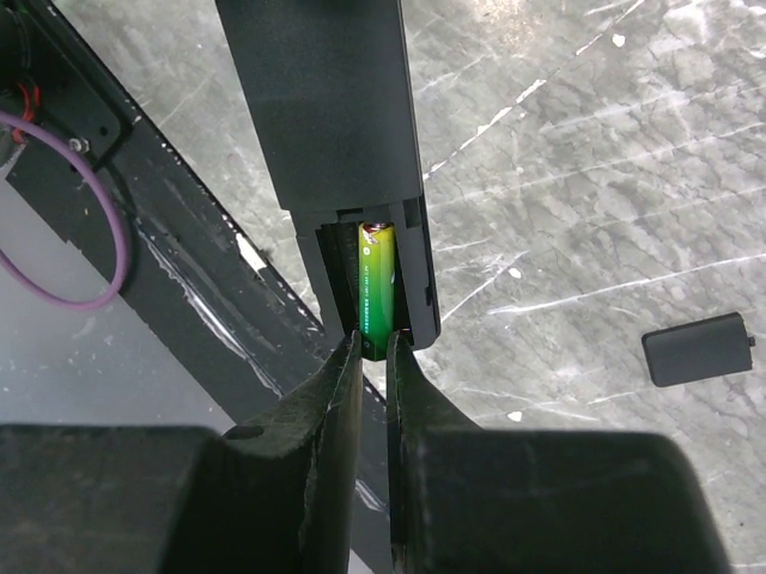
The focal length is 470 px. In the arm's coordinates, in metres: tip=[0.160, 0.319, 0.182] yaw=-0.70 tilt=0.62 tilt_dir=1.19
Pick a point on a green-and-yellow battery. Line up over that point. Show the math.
Green-and-yellow battery: pixel (376, 236)
Spot straight below the gripper: (443, 239)
Gap right in the image ≈ 0.003 m
Gap up in the image ≈ 0.035 m
Image right, in the arm's axes = (cos(yaw), sin(yaw)) = (cos(-0.70), sin(-0.70)) = (0.765, -0.644)
Image up, in the arm's axes = (-sin(yaw), cos(yaw)) = (0.644, 0.765)
Move = gap right × image right + gap up × image up = 0.003 × (0.765, -0.644) + 0.035 × (0.644, 0.765) = (0.025, 0.025) m
Target = tip + move = (0.160, 0.319) + (0.025, 0.025) = (0.185, 0.344) m
Distance to move = √(0.025² + 0.025²) = 0.035 m
Already lined up (within 0.02 m)? 0.035 ≥ 0.02, so no
